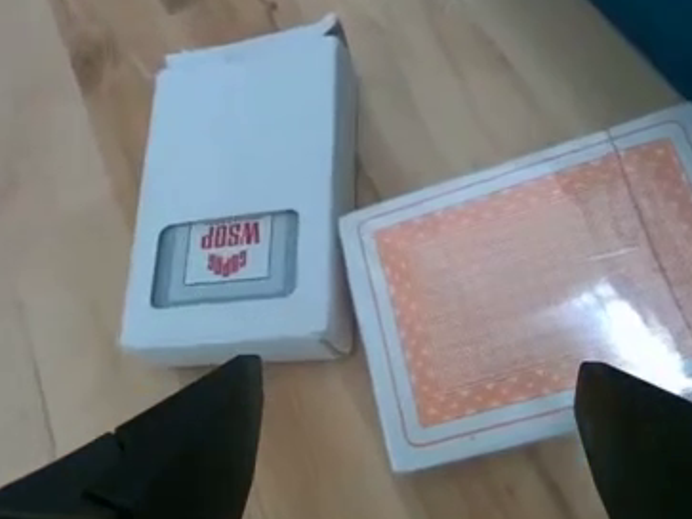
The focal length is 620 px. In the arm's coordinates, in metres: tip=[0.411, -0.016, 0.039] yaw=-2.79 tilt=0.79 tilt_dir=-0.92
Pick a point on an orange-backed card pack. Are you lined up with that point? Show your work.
Orange-backed card pack: pixel (584, 254)
Where the gripper would land, going straight down: (451, 412)
Gap right in the picture ≈ 0.032 m
Gap up in the picture ≈ 0.034 m
Picture right, in the arm's axes = (cos(yaw), sin(yaw)) = (cos(-2.79), sin(-2.79)) = (-0.939, -0.344)
Picture up, in the arm's axes = (-sin(yaw), cos(yaw)) = (0.344, -0.939)
Move = gap right × picture right + gap up × picture up = 0.032 × (-0.939, -0.344) + 0.034 × (0.344, -0.939) = (-0.018, -0.043) m
New position = tip + move = (0.411, -0.016) + (-0.018, -0.043) = (0.393, -0.059) m
Distance to move = √((-0.018)² + (-0.043)²) = 0.047 m
Lined up (within 0.02 m)? 0.047 ≥ 0.02, so no
